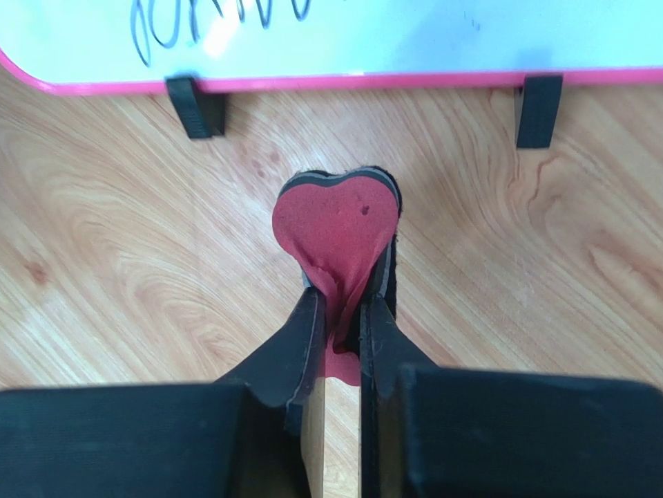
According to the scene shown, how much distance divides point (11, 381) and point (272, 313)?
0.205 meters

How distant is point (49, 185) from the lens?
0.889 feet

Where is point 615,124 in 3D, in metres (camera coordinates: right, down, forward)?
(0.124, -0.054, 0.190)

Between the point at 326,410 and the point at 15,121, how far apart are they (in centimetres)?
25.2

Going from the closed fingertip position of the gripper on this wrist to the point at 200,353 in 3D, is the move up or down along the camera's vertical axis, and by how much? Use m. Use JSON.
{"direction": "down", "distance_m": 0.045}

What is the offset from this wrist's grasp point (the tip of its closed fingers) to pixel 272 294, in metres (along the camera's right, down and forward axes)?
(-0.035, 0.009, 0.097)

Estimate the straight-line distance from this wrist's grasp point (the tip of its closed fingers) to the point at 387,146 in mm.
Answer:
97

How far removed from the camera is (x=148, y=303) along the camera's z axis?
0.268 metres

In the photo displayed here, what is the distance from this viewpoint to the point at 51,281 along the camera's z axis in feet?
0.932

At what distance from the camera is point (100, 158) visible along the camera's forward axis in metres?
0.259

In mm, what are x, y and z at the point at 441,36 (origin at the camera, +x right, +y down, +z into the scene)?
(42, -81, 168)

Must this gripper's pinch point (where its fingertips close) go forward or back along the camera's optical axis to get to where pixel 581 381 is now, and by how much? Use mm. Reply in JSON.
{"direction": "back", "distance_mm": 116}

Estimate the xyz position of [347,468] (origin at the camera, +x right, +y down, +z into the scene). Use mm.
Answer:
(9, 126, 254)

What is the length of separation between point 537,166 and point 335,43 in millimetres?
105

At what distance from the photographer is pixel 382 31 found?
0.168m

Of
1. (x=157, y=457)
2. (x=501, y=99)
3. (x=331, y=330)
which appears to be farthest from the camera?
(x=501, y=99)

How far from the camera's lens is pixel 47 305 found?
28.8 cm

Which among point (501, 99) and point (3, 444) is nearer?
point (3, 444)

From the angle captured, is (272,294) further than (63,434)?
Yes

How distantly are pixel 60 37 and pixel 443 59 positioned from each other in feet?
0.546

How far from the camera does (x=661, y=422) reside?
3.1cm

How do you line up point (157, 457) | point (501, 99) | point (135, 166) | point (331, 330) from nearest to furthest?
1. point (157, 457)
2. point (331, 330)
3. point (501, 99)
4. point (135, 166)

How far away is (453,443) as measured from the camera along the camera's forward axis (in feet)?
0.103

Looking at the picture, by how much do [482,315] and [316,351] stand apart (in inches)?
5.58

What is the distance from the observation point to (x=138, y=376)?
280mm

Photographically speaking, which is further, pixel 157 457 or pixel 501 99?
pixel 501 99

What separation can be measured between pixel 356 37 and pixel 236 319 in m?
0.161
